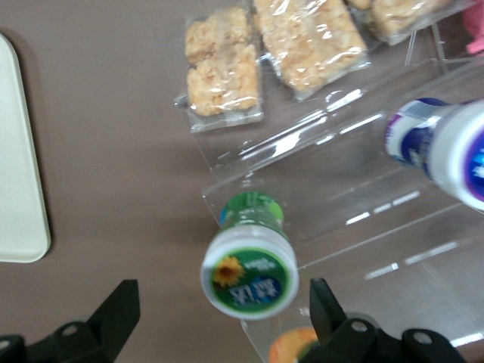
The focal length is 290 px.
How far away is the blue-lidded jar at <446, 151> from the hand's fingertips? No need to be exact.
129 millimeters
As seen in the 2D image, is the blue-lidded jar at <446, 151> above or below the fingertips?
Above
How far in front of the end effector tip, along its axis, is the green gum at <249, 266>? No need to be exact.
6 millimeters
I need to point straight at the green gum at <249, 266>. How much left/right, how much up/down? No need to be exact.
Right: 12 millimeters, up: 6 millimeters
